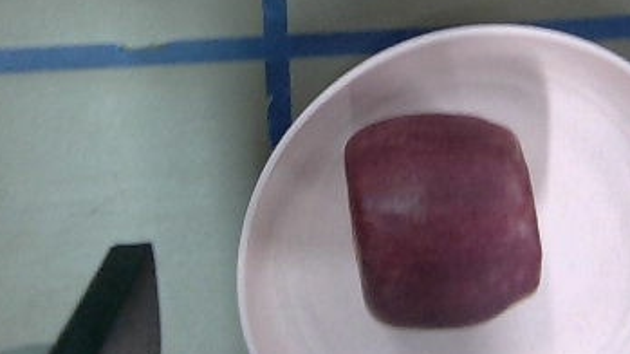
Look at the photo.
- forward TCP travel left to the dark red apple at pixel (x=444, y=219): 111 millimeters.
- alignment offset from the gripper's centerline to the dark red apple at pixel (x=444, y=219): 17 millimeters right / 37 millimeters down.
